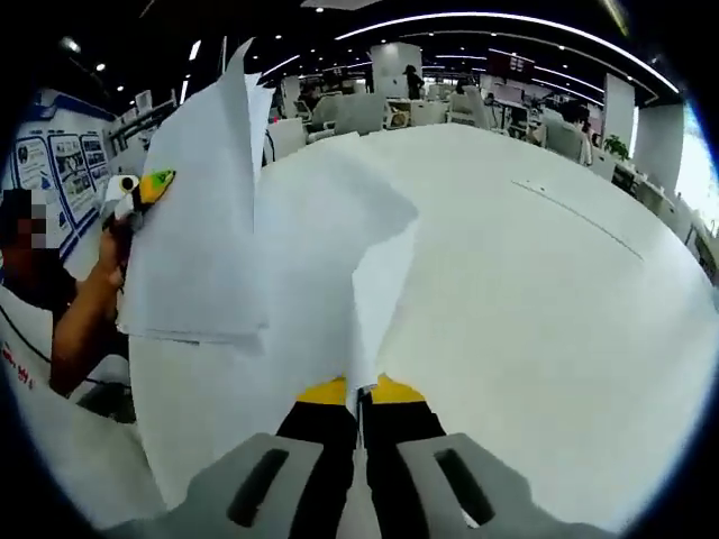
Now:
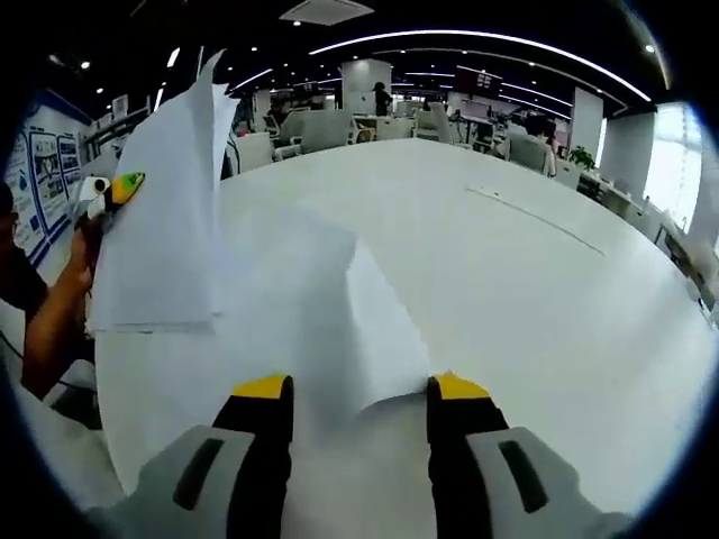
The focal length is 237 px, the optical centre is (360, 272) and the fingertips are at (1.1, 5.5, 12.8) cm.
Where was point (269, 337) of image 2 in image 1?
[319, 347]
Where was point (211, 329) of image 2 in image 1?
[257, 339]
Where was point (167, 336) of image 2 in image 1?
[210, 347]
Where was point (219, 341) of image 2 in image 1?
[266, 351]
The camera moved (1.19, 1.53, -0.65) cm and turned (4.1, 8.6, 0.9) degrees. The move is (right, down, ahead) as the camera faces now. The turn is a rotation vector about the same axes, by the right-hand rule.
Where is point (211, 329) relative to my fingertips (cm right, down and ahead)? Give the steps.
Same point in image 1: (257, 339)
Lens distortion: too large to triangulate
Depth ≈ 14.6 cm
Right of the camera ≈ -10.9 cm
Down from the camera ≈ 4.2 cm
From the fingertips = (right, down, depth) - fingertips = (-10.9, 4.2, 14.6) - (1.1, 5.5, 12.8) = (-12.0, -1.3, 1.8) cm
Between the fingers? no
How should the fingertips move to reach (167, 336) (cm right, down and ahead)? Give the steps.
Same point in image 1: (210, 347)
Lens distortion: too large to triangulate
Depth ≈ 13.5 cm
Right of the camera ≈ -15.1 cm
Down from the camera ≈ 5.0 cm
From the fingertips = (right, down, depth) - fingertips = (-15.1, 5.0, 13.5) - (1.1, 5.5, 12.8) = (-16.2, -0.5, 0.7) cm
Between the fingers? no
